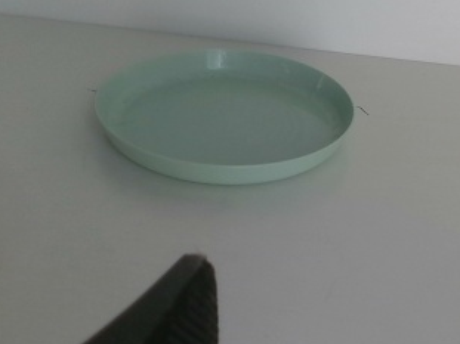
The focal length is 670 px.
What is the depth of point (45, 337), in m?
0.302
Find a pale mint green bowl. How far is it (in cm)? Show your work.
Pixel: (222, 115)
Opposite edges: (98, 116), (352, 116)
Span in the image = 352 - 98 = 254 px
True span ≈ 17.9 cm
Distance = focal length * true span / span in the image = 670 * 17.9 / 254 = 47.2 cm
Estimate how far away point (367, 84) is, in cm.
58.6
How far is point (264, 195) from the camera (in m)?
0.418
